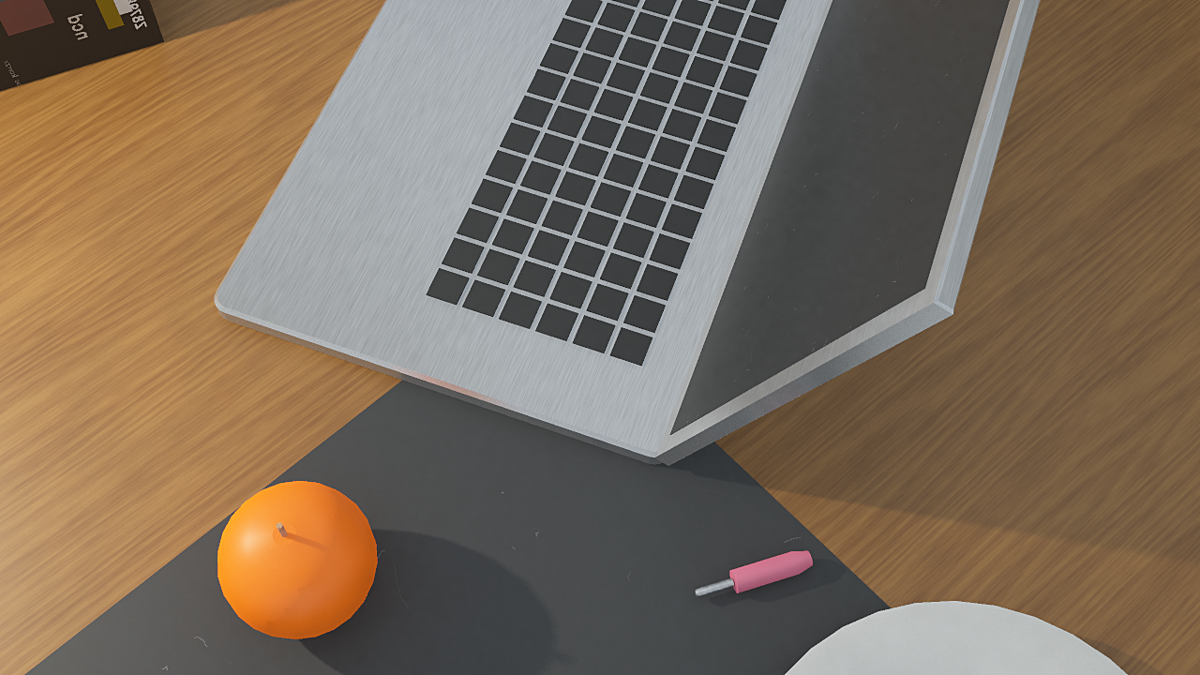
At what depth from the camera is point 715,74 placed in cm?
73.0

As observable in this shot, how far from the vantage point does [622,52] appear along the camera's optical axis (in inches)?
28.97

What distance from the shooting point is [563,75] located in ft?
2.393

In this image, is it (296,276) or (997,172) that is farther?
(997,172)

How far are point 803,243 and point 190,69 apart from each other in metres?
0.364

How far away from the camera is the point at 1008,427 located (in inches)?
25.47

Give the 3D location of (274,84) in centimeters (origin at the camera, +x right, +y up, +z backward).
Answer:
(-17.7, 13.7, -74.0)

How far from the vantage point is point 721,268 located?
0.673 m

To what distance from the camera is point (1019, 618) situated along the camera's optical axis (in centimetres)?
58.7

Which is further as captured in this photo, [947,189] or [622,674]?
[622,674]

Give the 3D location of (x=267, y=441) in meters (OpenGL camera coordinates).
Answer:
(-0.156, -0.049, -0.640)

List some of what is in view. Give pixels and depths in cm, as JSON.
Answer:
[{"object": "laptop", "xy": [637, 202], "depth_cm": 69.0}]

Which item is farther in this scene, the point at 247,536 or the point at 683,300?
the point at 683,300

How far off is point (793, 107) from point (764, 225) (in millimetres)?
91

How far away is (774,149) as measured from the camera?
70.2cm

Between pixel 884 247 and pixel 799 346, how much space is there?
0.053m

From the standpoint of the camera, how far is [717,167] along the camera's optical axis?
70.1 cm

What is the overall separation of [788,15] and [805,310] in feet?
0.881
